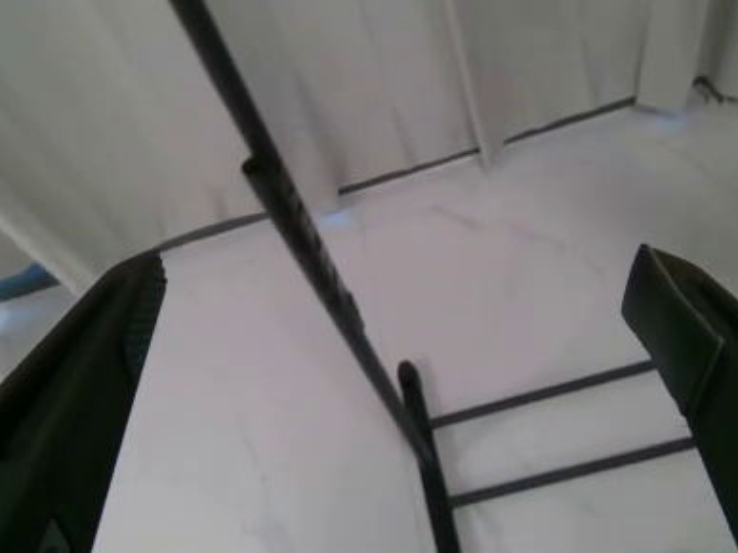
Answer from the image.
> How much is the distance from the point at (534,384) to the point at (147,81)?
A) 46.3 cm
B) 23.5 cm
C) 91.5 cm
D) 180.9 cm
C)
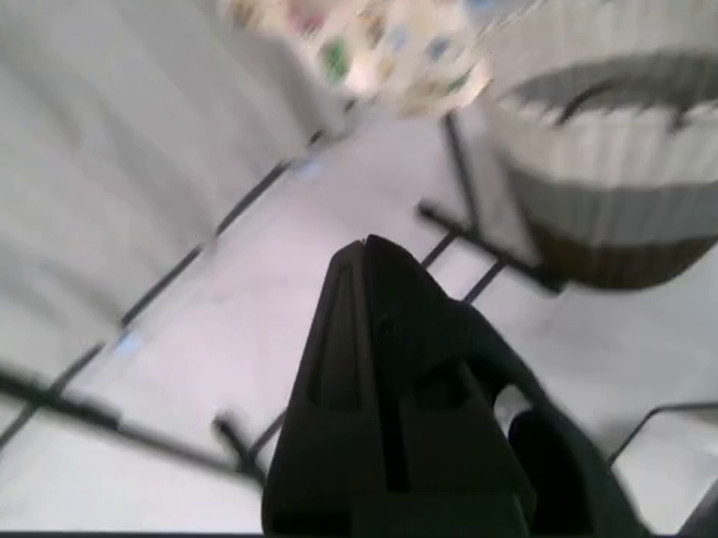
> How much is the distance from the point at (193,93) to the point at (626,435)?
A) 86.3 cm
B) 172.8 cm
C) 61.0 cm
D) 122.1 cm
D)
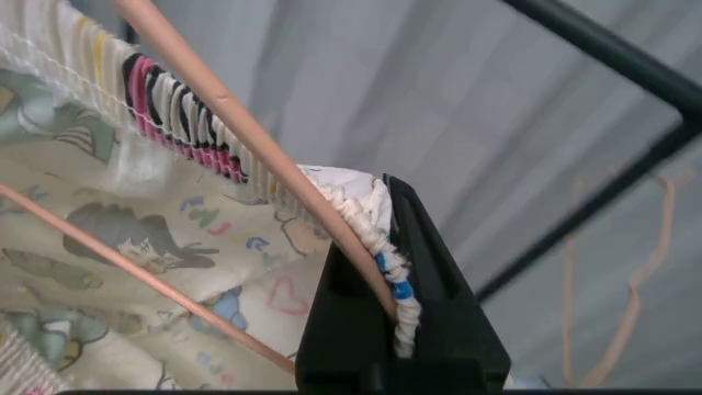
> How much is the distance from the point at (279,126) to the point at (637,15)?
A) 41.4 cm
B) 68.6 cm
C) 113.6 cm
C)
